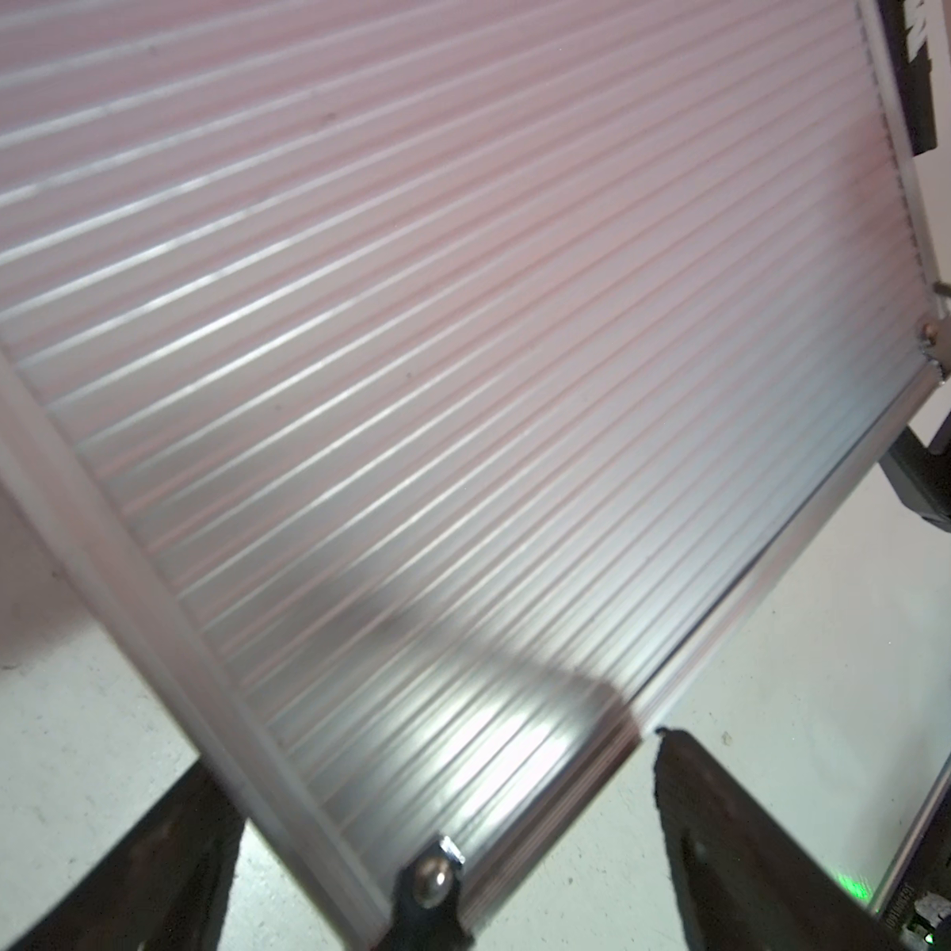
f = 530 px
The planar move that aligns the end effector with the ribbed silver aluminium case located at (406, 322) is 0.5 cm left and 7.1 cm up.
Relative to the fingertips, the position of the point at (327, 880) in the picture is lower.
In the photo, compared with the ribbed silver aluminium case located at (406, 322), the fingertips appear lower.
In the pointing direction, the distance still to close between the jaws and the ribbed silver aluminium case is 1.7 cm.
